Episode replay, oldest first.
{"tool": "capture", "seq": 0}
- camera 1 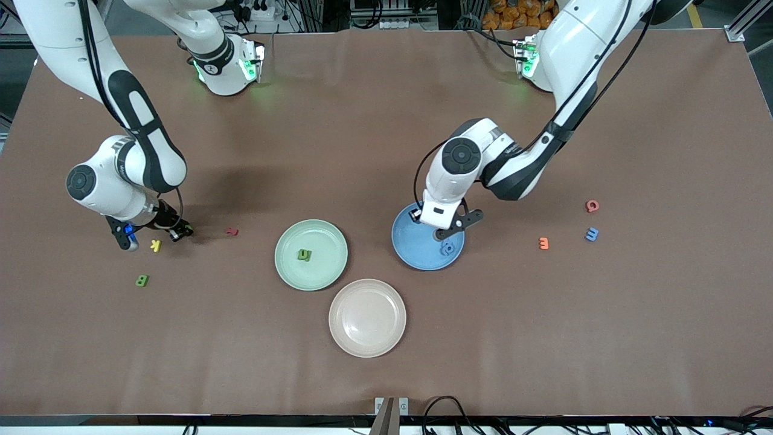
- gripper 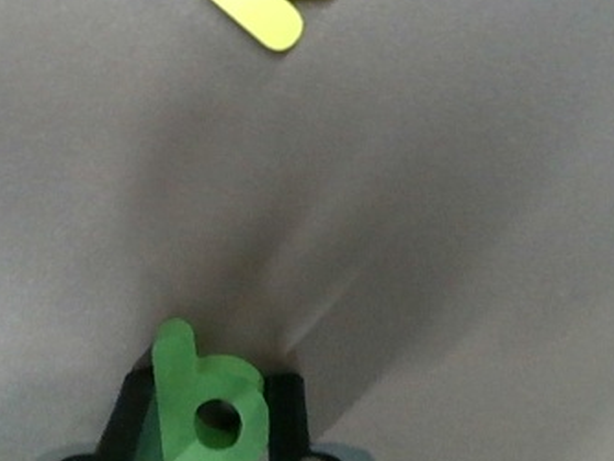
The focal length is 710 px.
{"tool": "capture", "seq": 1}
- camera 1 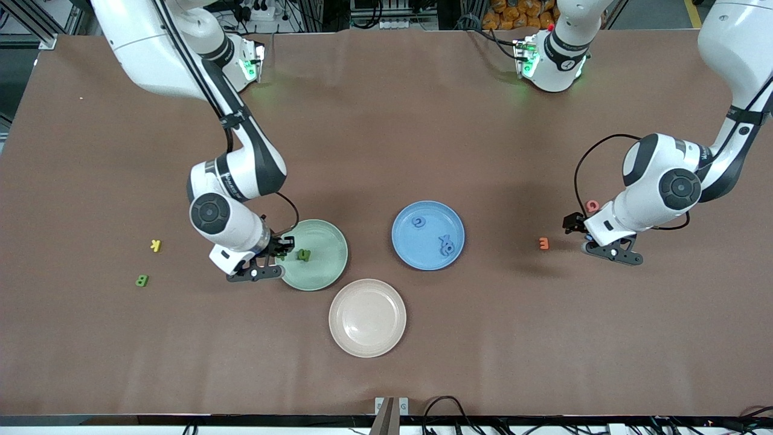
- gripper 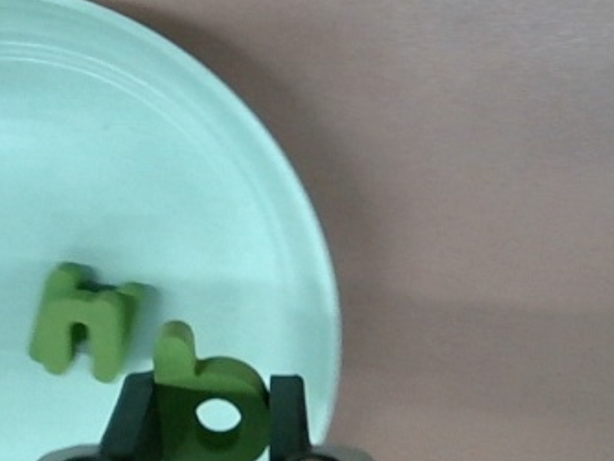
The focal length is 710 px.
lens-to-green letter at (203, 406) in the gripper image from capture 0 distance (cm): 16.0
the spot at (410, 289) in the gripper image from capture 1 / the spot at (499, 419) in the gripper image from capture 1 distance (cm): 5.4
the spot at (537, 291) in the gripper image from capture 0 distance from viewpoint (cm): 15.6
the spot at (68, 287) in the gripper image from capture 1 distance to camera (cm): 21.5
